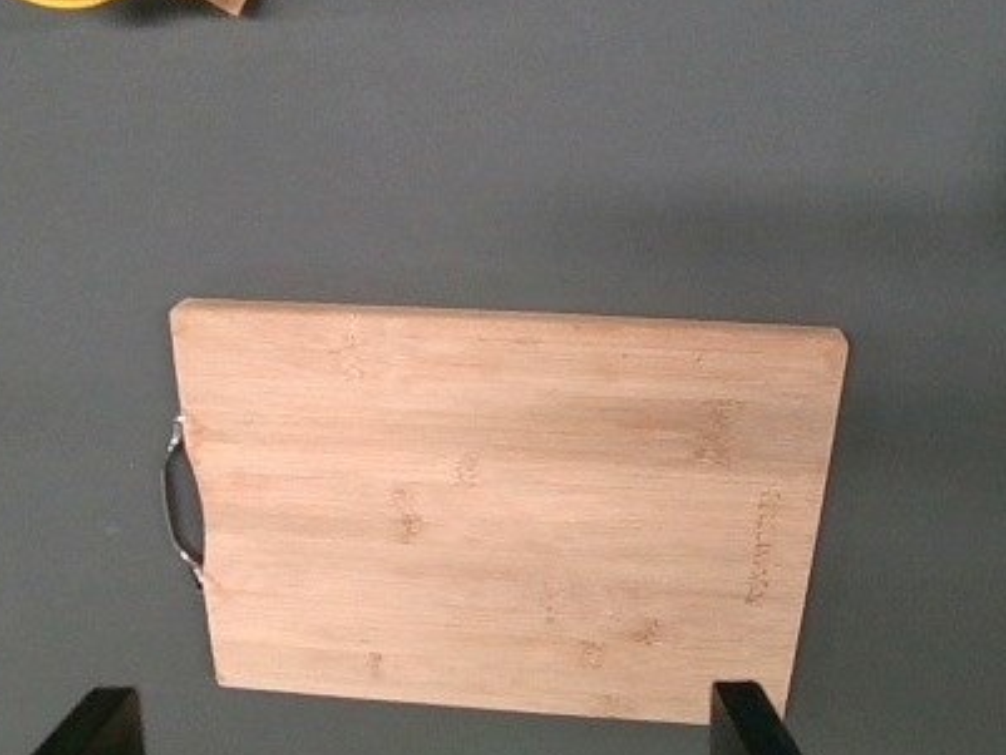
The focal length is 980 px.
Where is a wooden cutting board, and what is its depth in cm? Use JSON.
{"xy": [520, 512], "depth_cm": 50.6}
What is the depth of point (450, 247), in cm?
46.8
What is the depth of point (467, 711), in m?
0.57
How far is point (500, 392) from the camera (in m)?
0.48
